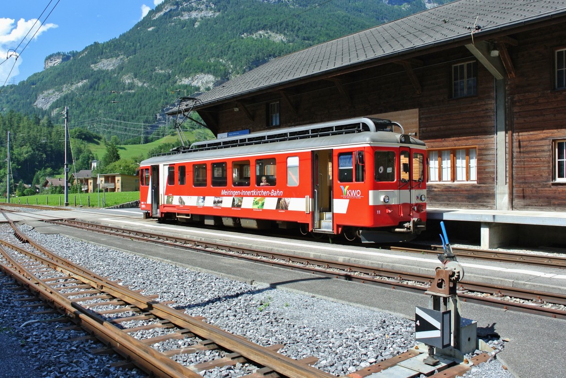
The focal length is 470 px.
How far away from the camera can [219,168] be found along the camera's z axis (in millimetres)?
16734

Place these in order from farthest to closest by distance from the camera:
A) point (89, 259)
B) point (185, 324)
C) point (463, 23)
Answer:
point (463, 23) → point (89, 259) → point (185, 324)

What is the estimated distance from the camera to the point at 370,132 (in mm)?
11984

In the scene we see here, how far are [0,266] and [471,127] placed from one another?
13.5 meters

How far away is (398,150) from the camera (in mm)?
12258

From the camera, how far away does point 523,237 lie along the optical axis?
13133 millimetres

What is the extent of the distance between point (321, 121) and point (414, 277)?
12.3m

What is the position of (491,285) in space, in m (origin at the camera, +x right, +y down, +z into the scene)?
(3.34, 1.55, 7.46)

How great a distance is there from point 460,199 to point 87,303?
12.1 m

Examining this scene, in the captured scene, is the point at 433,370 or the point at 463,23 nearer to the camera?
the point at 433,370

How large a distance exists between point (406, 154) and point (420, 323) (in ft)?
27.7

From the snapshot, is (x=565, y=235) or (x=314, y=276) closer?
(x=314, y=276)

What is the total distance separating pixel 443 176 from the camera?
51.8ft

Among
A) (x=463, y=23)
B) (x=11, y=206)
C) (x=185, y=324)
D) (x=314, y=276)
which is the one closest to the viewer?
(x=185, y=324)

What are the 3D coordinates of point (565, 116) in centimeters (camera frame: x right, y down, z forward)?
(775, -199, 1277)

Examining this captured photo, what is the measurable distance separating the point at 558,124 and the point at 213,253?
1010 centimetres

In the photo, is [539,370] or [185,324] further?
[185,324]

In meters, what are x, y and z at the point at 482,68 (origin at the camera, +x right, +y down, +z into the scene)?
(6.24, -3.79, 14.57)

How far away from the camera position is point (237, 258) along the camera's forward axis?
11406 millimetres

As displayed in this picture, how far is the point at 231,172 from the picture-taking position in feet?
52.9

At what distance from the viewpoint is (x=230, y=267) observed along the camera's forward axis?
998 centimetres

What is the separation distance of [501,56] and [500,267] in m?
6.99

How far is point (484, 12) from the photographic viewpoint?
15578 millimetres
